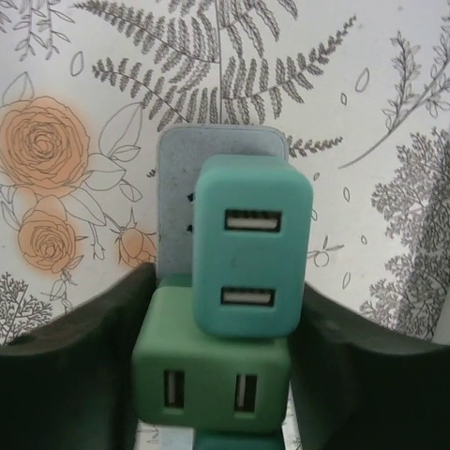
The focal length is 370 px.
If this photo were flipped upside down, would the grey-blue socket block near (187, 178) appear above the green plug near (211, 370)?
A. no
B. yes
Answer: A.
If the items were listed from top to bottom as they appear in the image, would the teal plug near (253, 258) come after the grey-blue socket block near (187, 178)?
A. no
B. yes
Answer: B.
